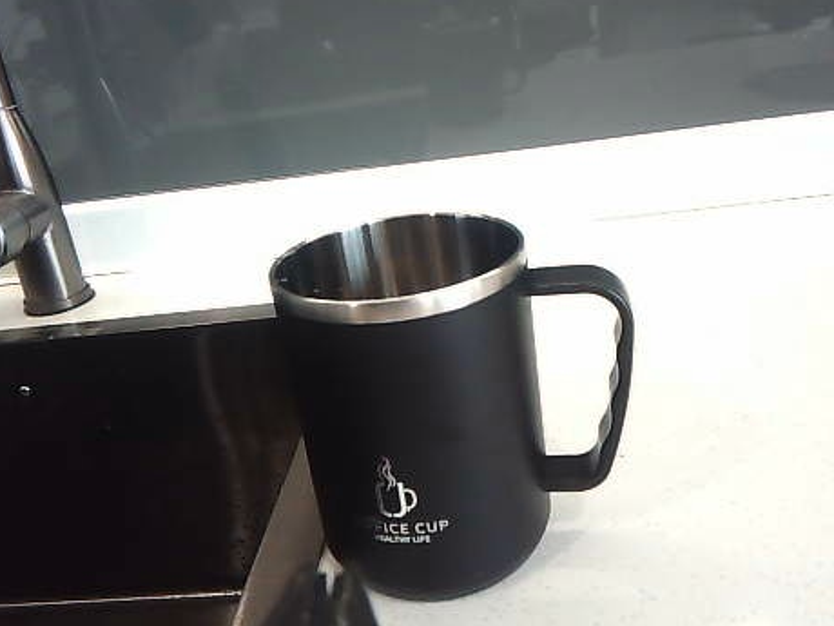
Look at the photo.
Question: What's the grasp width for the mug at x=428, y=410 (inches)?
Answer: 4.3 inches.

Question: the depth at the mug at x=428, y=410 (inches)?
Answer: 9.6 inches.

Question: what is distance of the sink at x=19, y=465 to the camera
In inches, please.
Answer: 21.6 inches.

